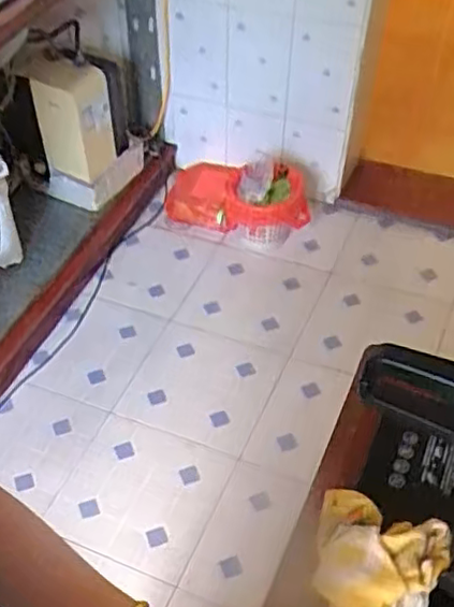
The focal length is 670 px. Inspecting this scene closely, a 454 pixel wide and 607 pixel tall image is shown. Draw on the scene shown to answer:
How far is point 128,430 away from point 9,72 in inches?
36.96

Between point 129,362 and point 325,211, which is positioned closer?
point 129,362

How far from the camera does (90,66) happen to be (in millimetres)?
1858

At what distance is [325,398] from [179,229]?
762mm

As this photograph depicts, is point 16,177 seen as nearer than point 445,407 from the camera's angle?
No

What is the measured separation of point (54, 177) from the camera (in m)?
2.012

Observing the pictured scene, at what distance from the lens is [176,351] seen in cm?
187.7

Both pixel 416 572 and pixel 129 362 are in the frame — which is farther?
pixel 129 362

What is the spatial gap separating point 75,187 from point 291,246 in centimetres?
65.9

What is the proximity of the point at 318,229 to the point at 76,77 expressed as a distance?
840 millimetres

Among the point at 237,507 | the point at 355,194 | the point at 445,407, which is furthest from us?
the point at 355,194

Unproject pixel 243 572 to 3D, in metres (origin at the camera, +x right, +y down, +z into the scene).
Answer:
(0.037, 0.580, 1.397)

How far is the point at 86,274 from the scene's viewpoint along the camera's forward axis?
6.720 feet

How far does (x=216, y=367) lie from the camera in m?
1.833

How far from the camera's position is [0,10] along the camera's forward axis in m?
1.578

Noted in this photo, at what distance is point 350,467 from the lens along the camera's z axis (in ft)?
2.413

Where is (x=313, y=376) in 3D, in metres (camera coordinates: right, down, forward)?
(0.232, 0.198, 1.817)

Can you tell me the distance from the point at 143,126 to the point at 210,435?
1.099 m

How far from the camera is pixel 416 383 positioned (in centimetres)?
53.9

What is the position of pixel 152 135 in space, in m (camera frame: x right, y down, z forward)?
(-0.239, -0.518, 2.257)

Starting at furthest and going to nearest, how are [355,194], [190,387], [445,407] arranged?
1. [355,194]
2. [190,387]
3. [445,407]

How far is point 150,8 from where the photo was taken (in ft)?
6.636

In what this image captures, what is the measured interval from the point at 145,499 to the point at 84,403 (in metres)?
0.324
